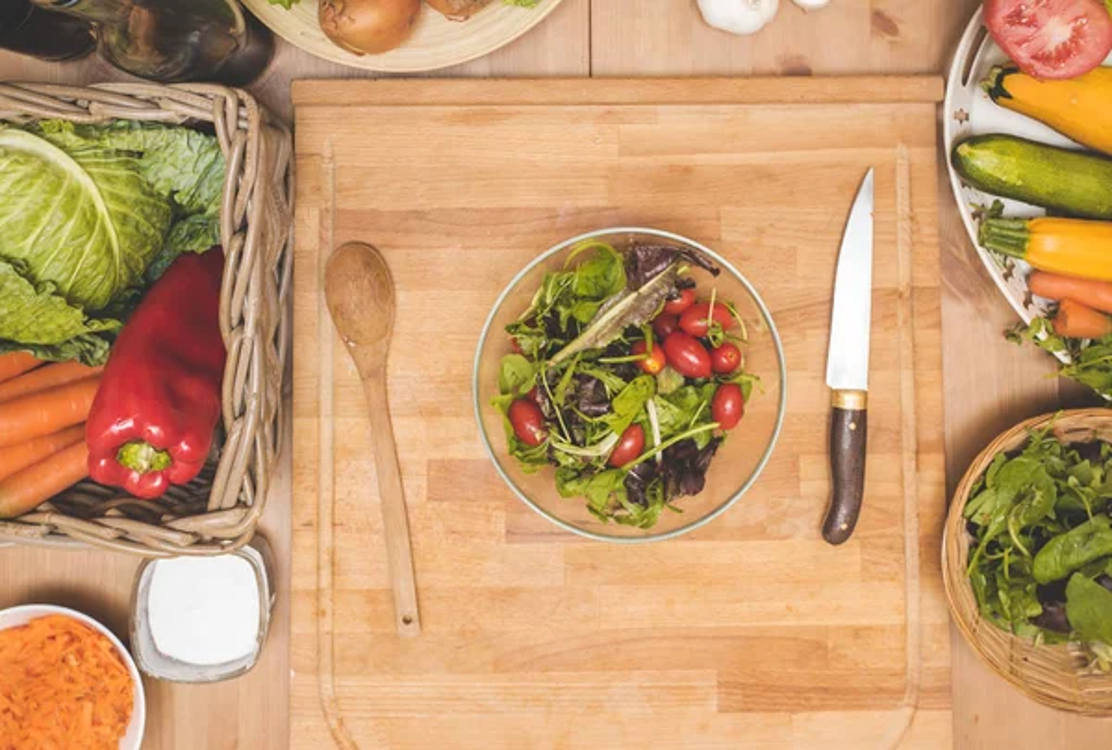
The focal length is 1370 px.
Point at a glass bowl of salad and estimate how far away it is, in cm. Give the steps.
Position in the image: (629, 384)
Edge pixels: (618, 228), (640, 539)
Span in pixels = sqrt((640 - 618)^2 + (539 - 228)^2) = 312 px
True span: about 20.6 cm
Depth = focal length * true span / span in pixels = 1370 * 20.6 / 312 = 90.5 cm
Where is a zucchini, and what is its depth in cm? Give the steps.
Position in the image: (1059, 102)
Edge pixels: (985, 80), (1111, 119)
Span in pixels = sqrt((1111 - 985)^2 + (119 - 80)^2) = 132 px
True span: about 9.0 cm
Depth = focal length * true span / span in pixels = 1370 * 9.0 / 132 = 93.4 cm
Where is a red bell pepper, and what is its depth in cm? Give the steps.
Position in the image: (162, 384)
Edge pixels: (128, 491), (208, 250)
Span in pixels = sqrt((208 - 128)^2 + (491 - 250)^2) = 254 px
True span: about 16.4 cm
Depth = focal length * true span / span in pixels = 1370 * 16.4 / 254 = 88.5 cm
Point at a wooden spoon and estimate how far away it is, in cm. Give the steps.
Position in the image: (369, 354)
Edge pixels: (351, 243), (410, 632)
Span in pixels = sqrt((410 - 351)^2 + (632 - 243)^2) = 393 px
True span: about 27.3 cm
Depth = focal length * true span / span in pixels = 1370 * 27.3 / 393 = 95.2 cm
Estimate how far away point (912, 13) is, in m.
0.98
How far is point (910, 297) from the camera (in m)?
0.97
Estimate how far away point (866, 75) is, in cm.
97.4
